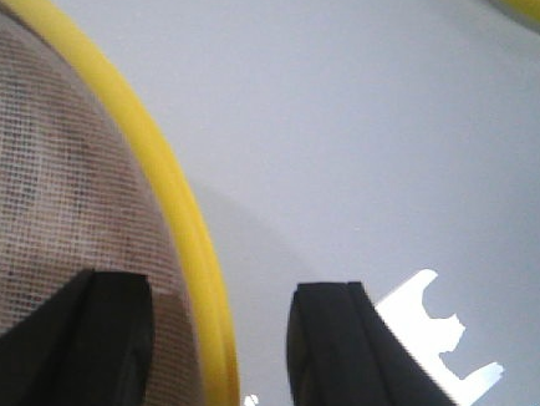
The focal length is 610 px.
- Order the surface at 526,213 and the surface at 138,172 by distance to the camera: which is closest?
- the surface at 138,172
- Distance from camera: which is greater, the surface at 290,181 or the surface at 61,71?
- the surface at 290,181
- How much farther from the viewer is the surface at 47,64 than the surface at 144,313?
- 1.4 inches
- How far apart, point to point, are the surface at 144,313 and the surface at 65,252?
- 2.0 inches
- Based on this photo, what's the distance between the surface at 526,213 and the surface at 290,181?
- 4.1 inches
